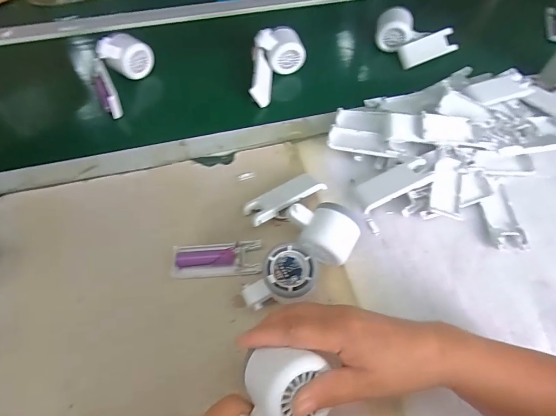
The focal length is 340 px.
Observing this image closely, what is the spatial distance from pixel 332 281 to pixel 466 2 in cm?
106.4

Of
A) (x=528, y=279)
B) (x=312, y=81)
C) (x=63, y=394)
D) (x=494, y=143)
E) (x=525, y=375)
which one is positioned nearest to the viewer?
(x=525, y=375)

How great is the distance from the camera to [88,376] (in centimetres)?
34.9

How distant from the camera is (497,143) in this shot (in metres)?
0.463

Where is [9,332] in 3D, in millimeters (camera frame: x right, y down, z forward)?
(-286, 133, 364)

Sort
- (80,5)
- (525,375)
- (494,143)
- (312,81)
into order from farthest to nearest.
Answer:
(80,5)
(312,81)
(494,143)
(525,375)

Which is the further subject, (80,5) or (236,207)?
(80,5)

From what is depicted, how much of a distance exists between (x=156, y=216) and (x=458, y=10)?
110.9 centimetres

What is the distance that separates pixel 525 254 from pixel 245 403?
0.366 metres

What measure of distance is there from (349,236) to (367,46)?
1.305 ft

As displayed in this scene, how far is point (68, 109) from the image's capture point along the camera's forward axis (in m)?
0.886

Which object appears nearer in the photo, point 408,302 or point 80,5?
point 408,302

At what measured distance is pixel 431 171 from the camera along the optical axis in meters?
0.441

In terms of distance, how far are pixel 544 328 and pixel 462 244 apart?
118 millimetres

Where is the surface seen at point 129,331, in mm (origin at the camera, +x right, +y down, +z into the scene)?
(-163, 136, 376)

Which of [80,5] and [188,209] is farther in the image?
[80,5]

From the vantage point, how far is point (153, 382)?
34.9cm

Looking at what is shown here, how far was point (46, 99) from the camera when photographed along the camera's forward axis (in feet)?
2.794

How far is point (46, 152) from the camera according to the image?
0.894 m

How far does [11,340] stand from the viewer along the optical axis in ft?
1.181

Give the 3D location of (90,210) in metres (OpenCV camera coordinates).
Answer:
(-0.233, 0.003, 0.425)

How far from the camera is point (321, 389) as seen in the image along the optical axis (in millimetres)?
231

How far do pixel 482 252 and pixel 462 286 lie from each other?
54mm
